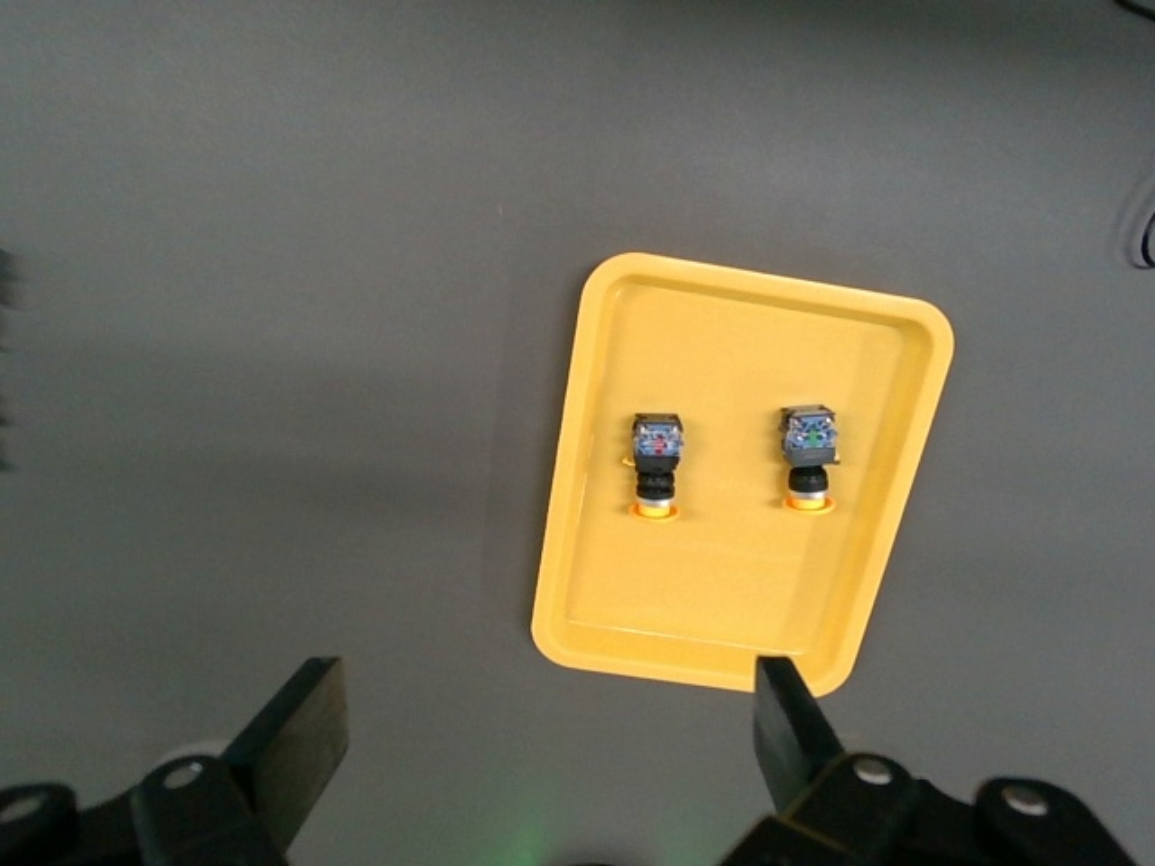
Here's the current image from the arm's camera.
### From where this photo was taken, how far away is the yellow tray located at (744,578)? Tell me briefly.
0.579 metres from the camera.

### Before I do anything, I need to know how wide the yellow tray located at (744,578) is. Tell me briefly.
Something like 0.265 metres.

